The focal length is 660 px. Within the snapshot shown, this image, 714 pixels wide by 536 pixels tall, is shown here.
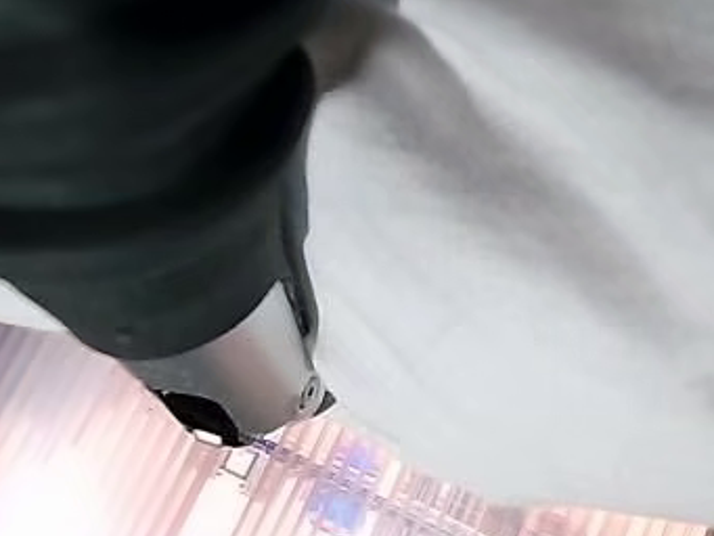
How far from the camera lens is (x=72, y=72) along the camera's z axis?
0.213 feet

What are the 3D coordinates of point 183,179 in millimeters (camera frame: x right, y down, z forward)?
(-21, -11, 81)

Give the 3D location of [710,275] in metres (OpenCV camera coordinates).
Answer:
(0.052, 0.001, 0.096)

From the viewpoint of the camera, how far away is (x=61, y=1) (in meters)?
0.062

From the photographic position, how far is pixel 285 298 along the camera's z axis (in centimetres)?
12.1

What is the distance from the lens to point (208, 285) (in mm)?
98

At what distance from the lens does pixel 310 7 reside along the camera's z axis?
0.076 metres

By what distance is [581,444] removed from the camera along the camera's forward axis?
12.9 centimetres

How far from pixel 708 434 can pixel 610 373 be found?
25 millimetres

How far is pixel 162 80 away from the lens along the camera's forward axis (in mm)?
69

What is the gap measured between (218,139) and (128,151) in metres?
0.011

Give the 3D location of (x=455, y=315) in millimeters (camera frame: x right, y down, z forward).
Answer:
(17, 8, 112)

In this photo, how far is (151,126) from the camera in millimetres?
72

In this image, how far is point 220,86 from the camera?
0.074 meters

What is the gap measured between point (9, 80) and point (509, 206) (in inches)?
2.49
